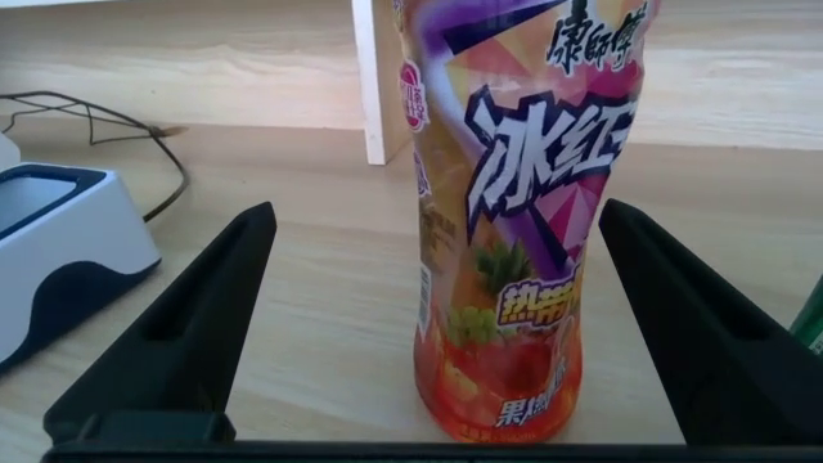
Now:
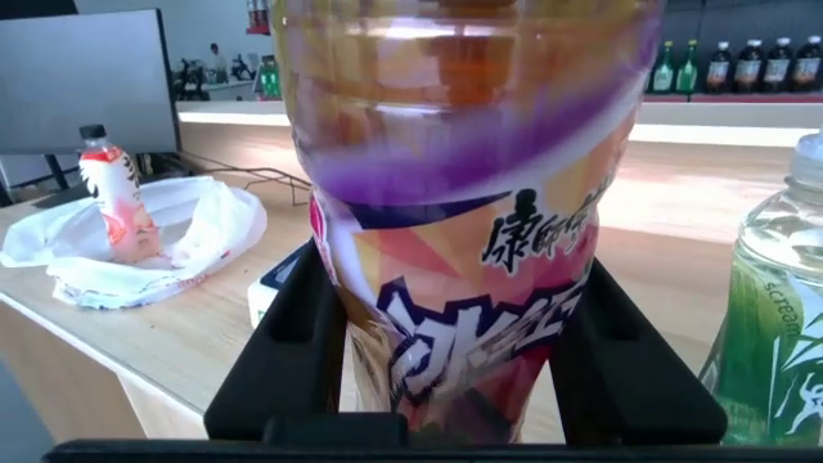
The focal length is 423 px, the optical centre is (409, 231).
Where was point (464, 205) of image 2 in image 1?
moved
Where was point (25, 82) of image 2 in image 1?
out of view
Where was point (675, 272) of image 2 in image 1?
[636, 177]
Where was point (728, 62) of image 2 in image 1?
out of view
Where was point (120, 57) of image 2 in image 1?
out of view
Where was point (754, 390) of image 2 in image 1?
out of view
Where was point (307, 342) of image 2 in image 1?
on the gripper
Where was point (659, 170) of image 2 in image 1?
hidden
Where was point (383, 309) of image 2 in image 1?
on the gripper
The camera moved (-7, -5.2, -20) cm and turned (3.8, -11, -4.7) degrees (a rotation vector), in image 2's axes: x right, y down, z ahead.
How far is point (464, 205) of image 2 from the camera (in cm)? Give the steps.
Match in image 1: it moved, so can't triangulate
Depth by eye ≈ 6.4 cm
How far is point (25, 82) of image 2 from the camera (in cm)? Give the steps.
Match in image 1: out of view, so can't triangulate
Depth by eye ≈ 93.4 cm
